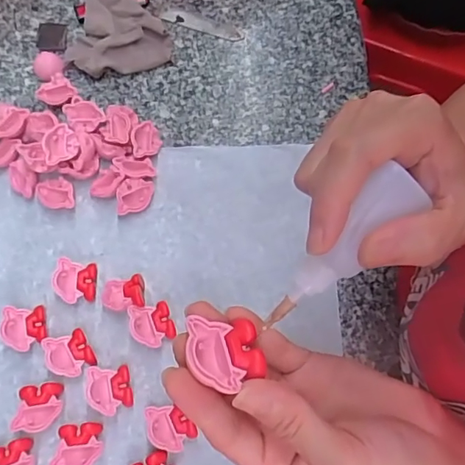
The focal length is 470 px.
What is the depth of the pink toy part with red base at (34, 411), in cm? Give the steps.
Opposite edges: (12, 431), (62, 385)
Actual span ≈ 5.2 cm
Span in the image = √((62 - 12)² + (431 - 385)²) = 68 px
Distance from the camera = focal length · actual span / span in the image = 470 · 5.2 / 68 = 35.9 cm
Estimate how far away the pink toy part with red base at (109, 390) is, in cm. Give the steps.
Opposite edges: (108, 369), (108, 417)
Actual span ≈ 3.7 cm
Span in the image = 417 - 369 = 48 px
Distance from the camera = focal length · actual span / span in the image = 470 · 3.7 / 48 = 36.2 cm
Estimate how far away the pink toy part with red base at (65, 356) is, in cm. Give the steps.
Opposite edges: (45, 363), (92, 349)
Actual span ≈ 3.9 cm
Span in the image = √((92 - 45)² + (363 - 349)²) = 49 px
Distance from the camera = focal length · actual span / span in the image = 470 · 3.9 / 49 = 37.4 cm
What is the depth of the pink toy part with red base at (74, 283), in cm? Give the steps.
Opposite edges: (69, 259), (69, 304)
Actual span ≈ 3.7 cm
Span in the image = 304 - 259 = 45 px
Distance from the camera = focal length · actual span / span in the image = 470 · 3.7 / 45 = 38.6 cm
